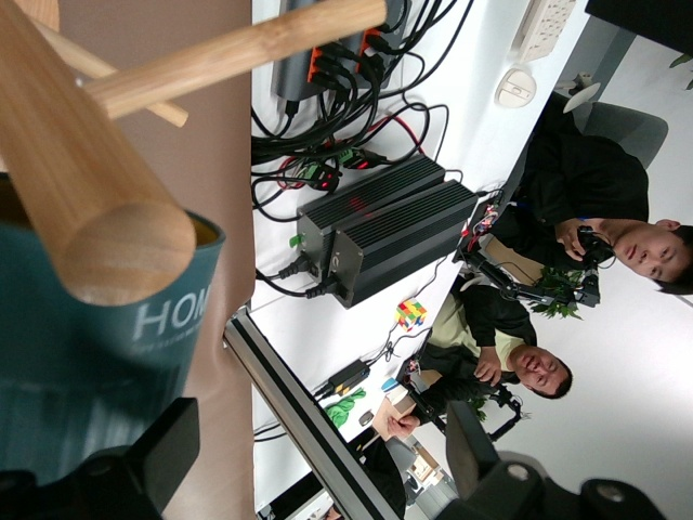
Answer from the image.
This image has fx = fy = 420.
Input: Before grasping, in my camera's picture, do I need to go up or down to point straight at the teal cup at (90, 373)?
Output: Up
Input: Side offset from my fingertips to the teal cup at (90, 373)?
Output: Left 2.2 inches
